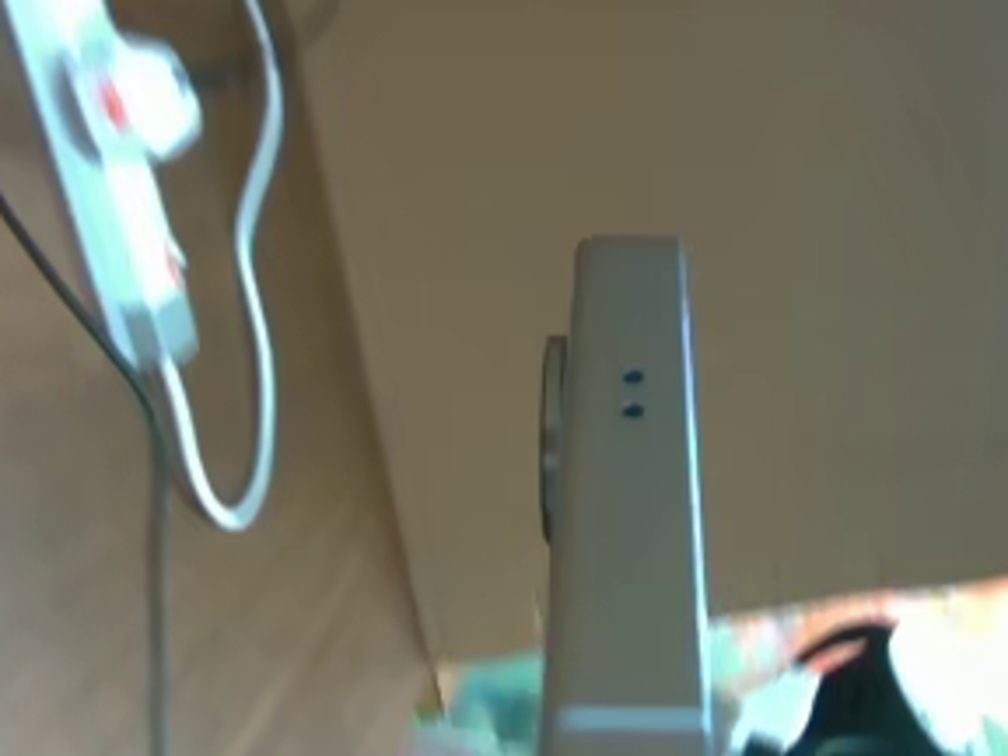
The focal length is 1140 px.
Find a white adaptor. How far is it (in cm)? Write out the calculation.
Position in the image: (110, 89)
Opposite edges: (52, 153), (199, 107)
Apparent size = √((199 − 52)² + (153 − 107)²) = 154 px
Real size ≈ 6.9 cm
Depth = focal length × real size / apparent size = 1140 × 6.9 / 154 = 51.1 cm
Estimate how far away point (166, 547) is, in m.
0.577
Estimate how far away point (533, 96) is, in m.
0.913
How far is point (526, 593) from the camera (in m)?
1.050
